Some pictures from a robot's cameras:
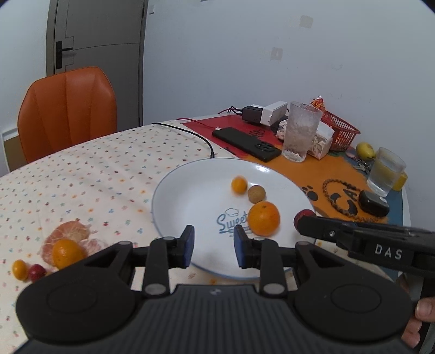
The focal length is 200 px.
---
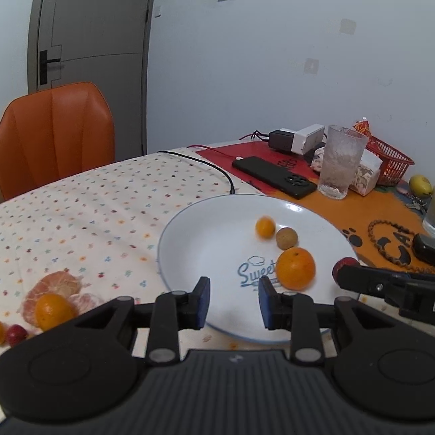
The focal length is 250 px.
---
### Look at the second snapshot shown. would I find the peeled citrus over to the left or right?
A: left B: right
A

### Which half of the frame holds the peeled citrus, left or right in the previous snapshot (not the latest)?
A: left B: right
A

